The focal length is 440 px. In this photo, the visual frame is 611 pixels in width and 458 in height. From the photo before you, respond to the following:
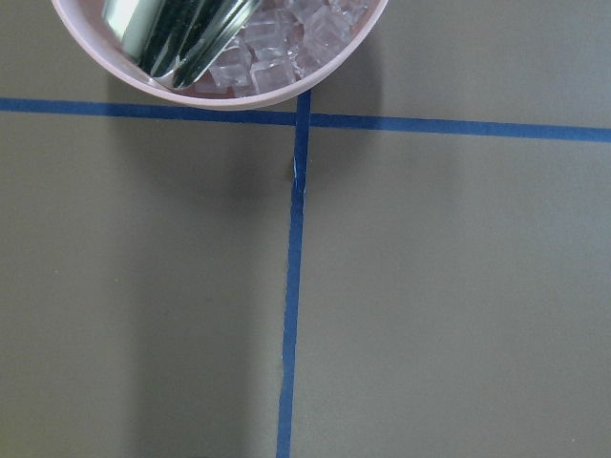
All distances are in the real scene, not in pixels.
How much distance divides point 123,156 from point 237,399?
0.660 ft

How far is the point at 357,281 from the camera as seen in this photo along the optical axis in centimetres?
33.0

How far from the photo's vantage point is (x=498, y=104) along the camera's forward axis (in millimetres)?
328

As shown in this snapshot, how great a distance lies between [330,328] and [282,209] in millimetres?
96

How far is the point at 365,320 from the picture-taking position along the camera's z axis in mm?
330

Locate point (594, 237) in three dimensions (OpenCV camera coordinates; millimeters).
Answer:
(214, 7, 327)

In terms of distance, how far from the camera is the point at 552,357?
12.92 inches

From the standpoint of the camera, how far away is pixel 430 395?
329mm

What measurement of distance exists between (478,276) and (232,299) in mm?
185

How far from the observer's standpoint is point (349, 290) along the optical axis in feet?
1.082

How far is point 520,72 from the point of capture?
0.328 m

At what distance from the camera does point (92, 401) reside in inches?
13.10

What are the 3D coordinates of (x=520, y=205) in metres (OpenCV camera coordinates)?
(0.159, -0.016, 0.328)

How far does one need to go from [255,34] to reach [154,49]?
6.2cm

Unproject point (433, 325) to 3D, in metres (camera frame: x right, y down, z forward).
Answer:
(0.095, 0.073, 0.329)

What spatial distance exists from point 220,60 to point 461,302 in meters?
0.239

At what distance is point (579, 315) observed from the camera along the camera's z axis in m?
0.328

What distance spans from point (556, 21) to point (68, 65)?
0.367 meters
